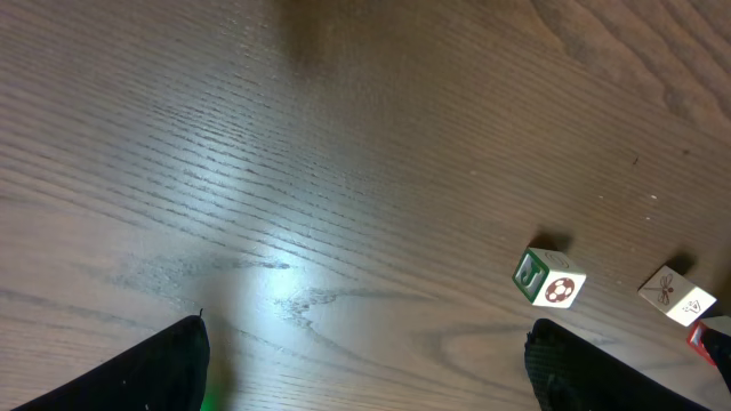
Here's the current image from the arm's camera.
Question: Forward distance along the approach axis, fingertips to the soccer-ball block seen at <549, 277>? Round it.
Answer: Around 0.13 m

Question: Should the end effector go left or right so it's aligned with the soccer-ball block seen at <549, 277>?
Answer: Right

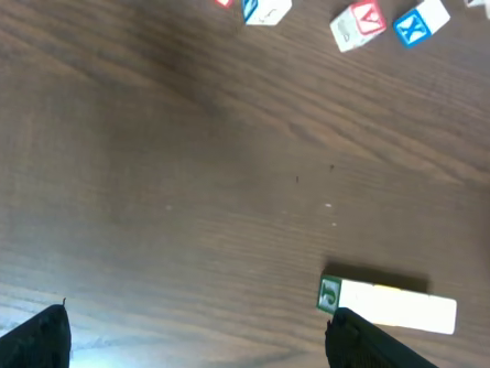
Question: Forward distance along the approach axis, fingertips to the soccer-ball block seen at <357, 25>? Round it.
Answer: Around 0.27 m

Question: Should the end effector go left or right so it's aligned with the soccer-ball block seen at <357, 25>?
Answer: Right

